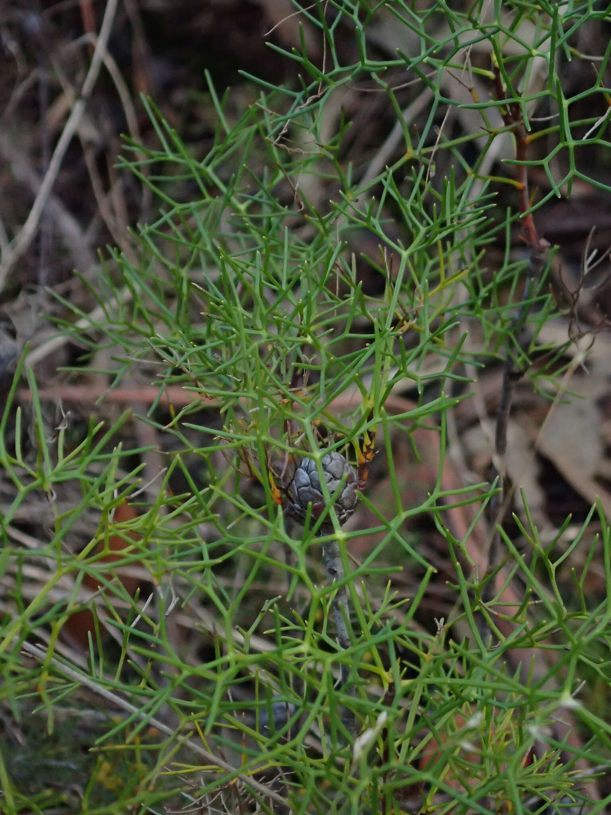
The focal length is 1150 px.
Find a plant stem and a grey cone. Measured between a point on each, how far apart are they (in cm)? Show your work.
Plant stem: at (518, 332), depth ≈ 39.8 cm
Grey cone: at (314, 490), depth ≈ 29.2 cm
Difference across the image ≈ 8.6 cm
Depth difference = 39.8 - 29.2 = 10.6 cm
Distance = sqrt(difference across the image^2 + depth difference^2) = sqrt(8.6^2 + 10.6^2) = 13.6 cm
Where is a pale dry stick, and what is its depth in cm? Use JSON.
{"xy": [143, 716], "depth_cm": 27.5}
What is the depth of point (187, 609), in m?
0.48
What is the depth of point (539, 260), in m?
0.36
